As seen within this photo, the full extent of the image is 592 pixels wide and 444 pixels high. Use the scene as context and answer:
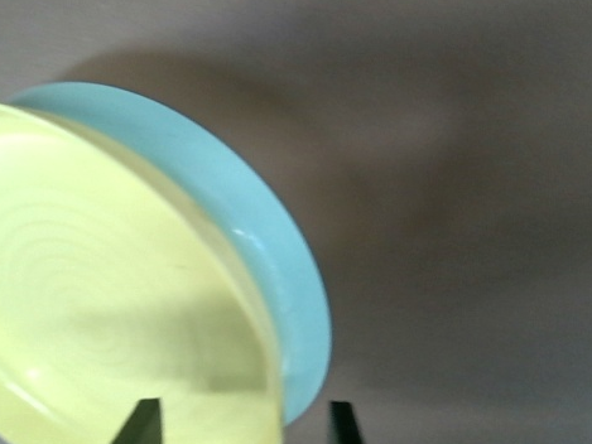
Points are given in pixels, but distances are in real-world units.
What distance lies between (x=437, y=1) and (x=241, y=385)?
13.6 centimetres

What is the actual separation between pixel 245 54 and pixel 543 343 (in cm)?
13.6

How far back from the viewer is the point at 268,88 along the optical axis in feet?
0.519

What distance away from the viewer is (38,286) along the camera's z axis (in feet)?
0.626

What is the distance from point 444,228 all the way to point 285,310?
0.058 metres

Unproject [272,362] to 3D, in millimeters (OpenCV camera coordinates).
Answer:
(-8, 44, 150)

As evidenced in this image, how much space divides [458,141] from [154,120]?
0.093 m

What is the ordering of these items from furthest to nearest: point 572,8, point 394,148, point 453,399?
point 453,399 > point 394,148 > point 572,8

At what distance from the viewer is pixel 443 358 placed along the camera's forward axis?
0.179 meters

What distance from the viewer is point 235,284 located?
0.454ft

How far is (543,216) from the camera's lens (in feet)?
0.479

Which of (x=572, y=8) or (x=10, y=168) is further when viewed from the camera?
(x=10, y=168)

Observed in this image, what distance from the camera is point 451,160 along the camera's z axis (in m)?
0.148

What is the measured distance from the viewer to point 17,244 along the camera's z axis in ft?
0.603

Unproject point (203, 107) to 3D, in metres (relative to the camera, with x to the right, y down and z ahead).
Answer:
(-0.032, -0.039, 0.169)

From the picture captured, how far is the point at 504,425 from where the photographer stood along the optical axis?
18.2 centimetres

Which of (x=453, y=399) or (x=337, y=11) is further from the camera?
(x=453, y=399)
